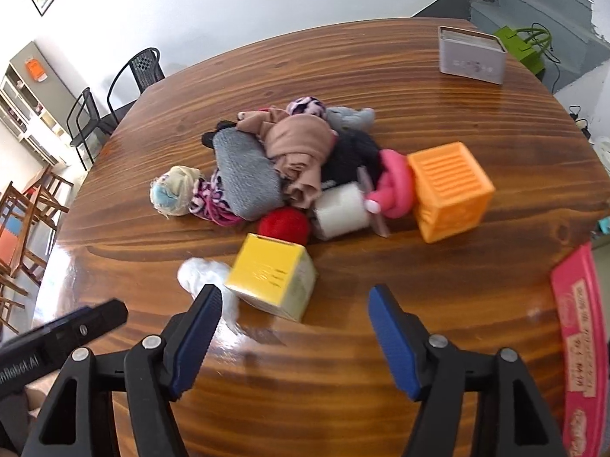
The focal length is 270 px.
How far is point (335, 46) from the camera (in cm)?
44.4
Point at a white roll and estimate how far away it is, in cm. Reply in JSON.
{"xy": [339, 208], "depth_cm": 20.2}
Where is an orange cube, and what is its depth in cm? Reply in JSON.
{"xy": [454, 191], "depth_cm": 16.1}
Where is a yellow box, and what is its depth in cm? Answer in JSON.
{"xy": [274, 274], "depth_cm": 16.8}
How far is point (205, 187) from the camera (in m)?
0.266
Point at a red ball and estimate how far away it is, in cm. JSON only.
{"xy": [286, 223], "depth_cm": 20.8}
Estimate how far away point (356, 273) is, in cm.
20.6
